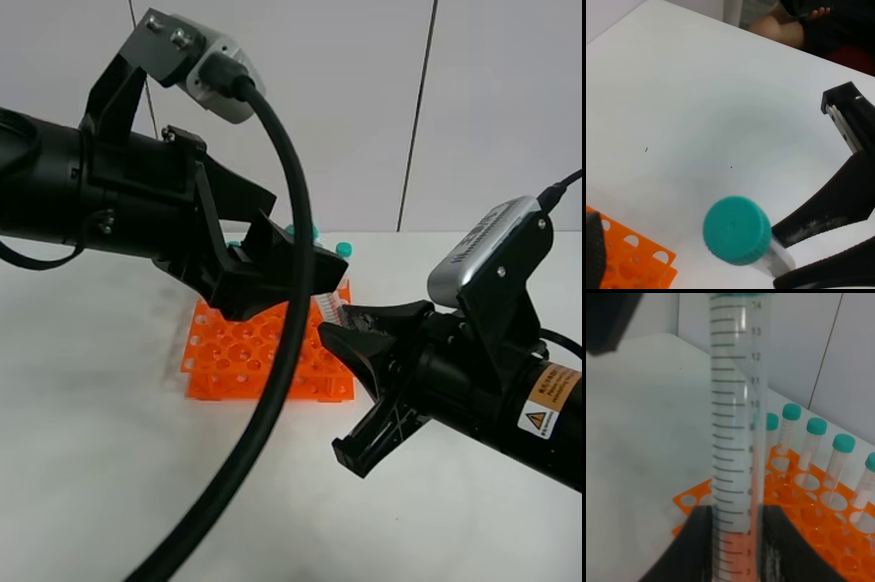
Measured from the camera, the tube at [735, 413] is 3.8 in away.
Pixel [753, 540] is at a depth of 4.2 in.
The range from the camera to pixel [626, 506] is 16.8 in.
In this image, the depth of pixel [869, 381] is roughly 21.9 in.
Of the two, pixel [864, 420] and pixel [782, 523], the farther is pixel [864, 420].
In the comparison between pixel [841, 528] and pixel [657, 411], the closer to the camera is pixel [841, 528].
